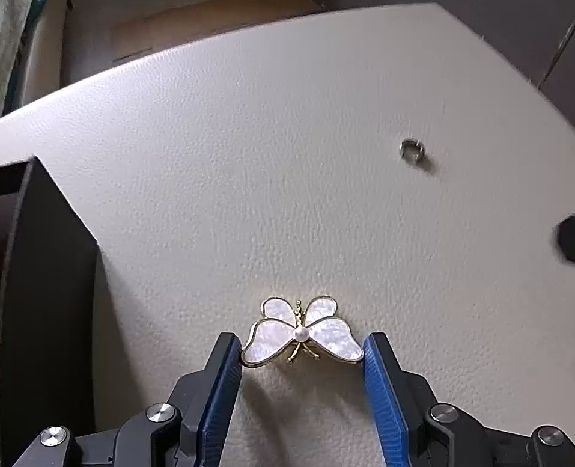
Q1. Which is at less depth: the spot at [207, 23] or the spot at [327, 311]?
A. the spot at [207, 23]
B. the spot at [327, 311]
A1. B

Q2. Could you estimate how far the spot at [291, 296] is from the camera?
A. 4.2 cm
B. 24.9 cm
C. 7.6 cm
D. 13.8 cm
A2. D

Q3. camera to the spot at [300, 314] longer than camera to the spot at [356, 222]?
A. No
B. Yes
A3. A

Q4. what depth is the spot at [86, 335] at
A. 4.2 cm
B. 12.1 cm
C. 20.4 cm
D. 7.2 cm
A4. B

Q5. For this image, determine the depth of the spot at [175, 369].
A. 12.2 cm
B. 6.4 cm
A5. A

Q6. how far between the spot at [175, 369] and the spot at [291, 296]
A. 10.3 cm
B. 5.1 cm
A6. B

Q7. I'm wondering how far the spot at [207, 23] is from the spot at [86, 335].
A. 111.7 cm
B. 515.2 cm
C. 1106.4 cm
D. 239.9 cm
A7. A

